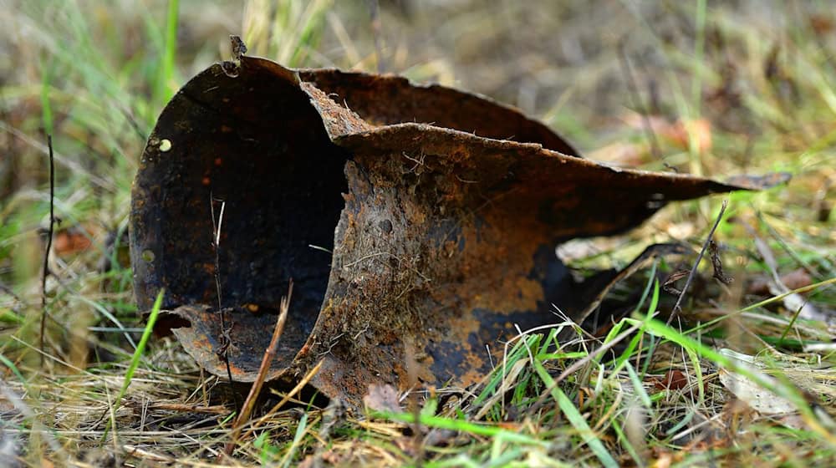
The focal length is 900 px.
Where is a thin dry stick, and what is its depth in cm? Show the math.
Pixel: (48, 243)
Endpoints: (42, 365), (50, 134)
Size in pixels = √((50 - 42)² + (365 - 134)²) = 231 px
Real size ≈ 9.9 cm
Distance from the camera = focal length × real size / size in pixels = 900 × 9.9 / 231 = 38.6 cm
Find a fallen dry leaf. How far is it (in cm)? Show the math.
Pixel: (751, 388)
Endpoints: (720, 352), (780, 414)
Size in pixels = √((780 - 720)² + (414 - 352)²) = 86 px
Real size ≈ 3.1 cm
Distance from the camera = focal length × real size / size in pixels = 900 × 3.1 / 86 = 32.4 cm
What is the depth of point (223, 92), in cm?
36.6
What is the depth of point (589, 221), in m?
0.446
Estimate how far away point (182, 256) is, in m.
0.386
